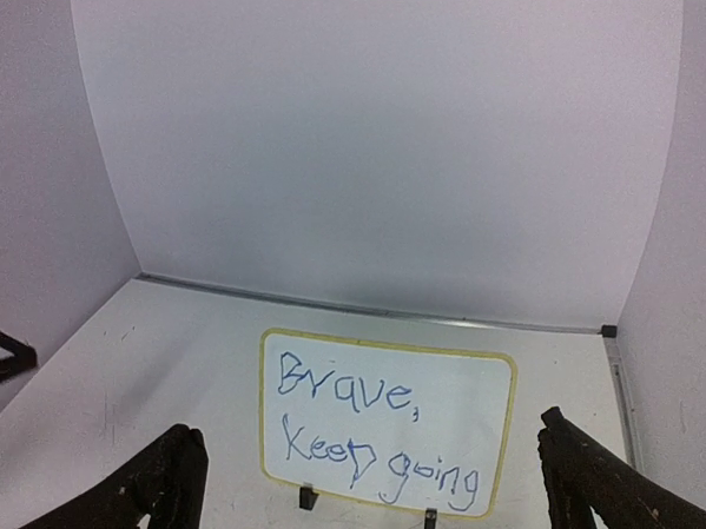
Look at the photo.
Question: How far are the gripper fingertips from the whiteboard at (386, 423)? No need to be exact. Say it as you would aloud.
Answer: Thirty-five centimetres

